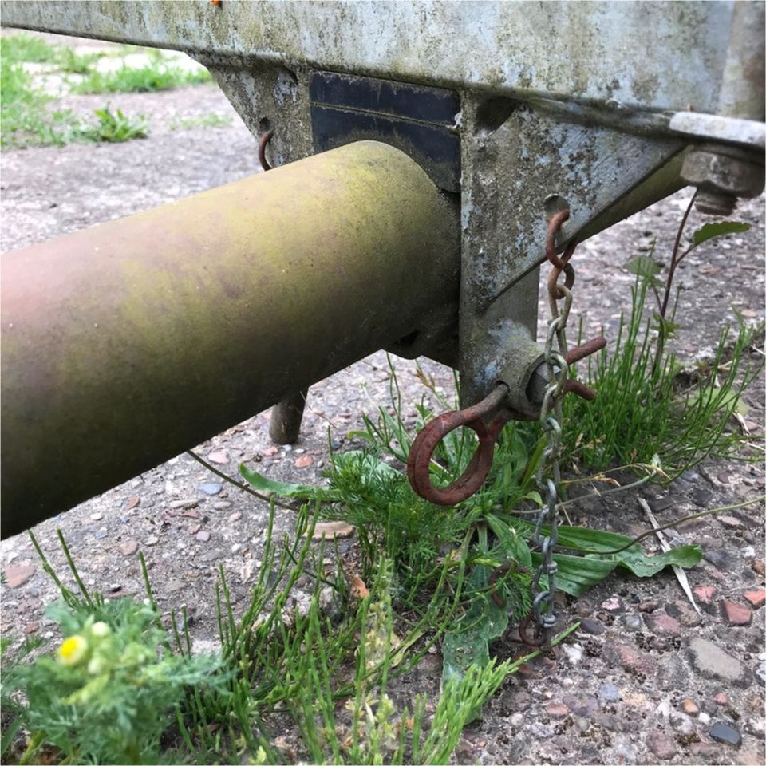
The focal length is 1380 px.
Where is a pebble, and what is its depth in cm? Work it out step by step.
Position in the image: (716, 662)
Edge pixels: (689, 644), (749, 683)
Size in the image = √((749 - 689)² + (683 - 644)²) = 72 px
Real size ≈ 3.7 cm
Distance from the camera = focal length × real size / size in the image = 1380 × 3.7 / 72 = 70.9 cm
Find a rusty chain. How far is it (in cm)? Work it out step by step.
Position in the image: (554, 440)
Edge pixels: (541, 644), (563, 210)
Size in the image = √((563 - 541)² + (644 - 210)²) = 435 px
Real size ≈ 20.9 cm
Distance from the camera = focal length × real size / size in the image = 1380 × 20.9 / 435 = 66.3 cm
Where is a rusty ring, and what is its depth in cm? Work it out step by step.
Position in the image: (477, 460)
Edge pixels: (421, 495), (506, 387)
Size in the image = √((506 - 421)² + (495 - 387)²) = 137 px
Real size ≈ 6.6 cm
Distance from the camera = focal length × real size / size in the image = 1380 × 6.6 / 137 = 66.5 cm
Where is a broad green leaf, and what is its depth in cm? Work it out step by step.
Position in the image: (473, 629)
Edge pixels: (444, 684), (491, 570)
Size in the image = √((491 - 444)² + (684 - 570)²) = 123 px
Real size ≈ 6.3 cm
Distance from the camera = focal length × real size / size in the image = 1380 × 6.3 / 123 = 70.7 cm
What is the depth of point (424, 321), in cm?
68.7
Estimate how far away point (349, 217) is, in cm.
62.2
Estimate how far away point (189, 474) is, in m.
0.886
